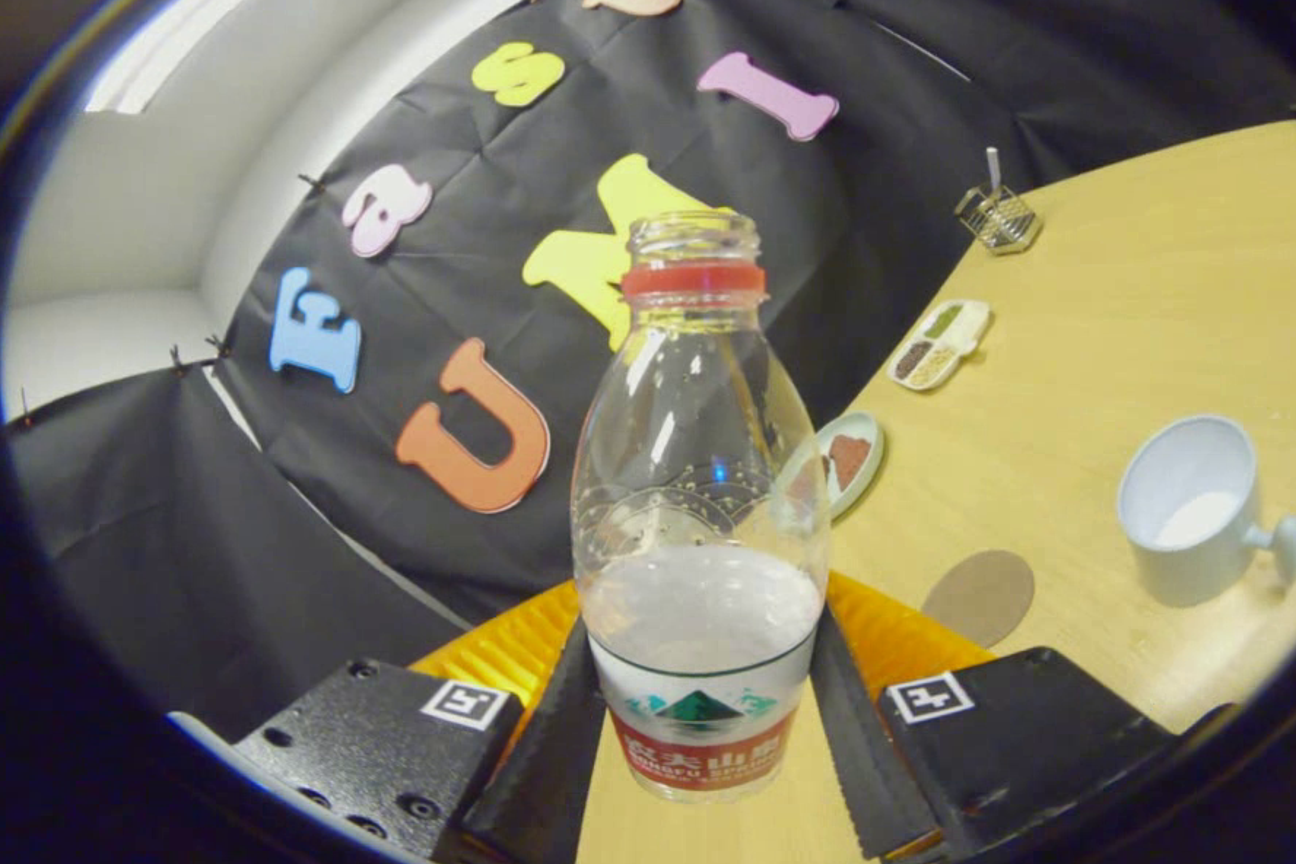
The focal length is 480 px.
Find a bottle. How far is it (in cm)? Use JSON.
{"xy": [699, 472], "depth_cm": 9.1}
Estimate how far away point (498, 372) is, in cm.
80.7
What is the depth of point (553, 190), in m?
0.800
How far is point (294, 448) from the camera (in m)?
0.793
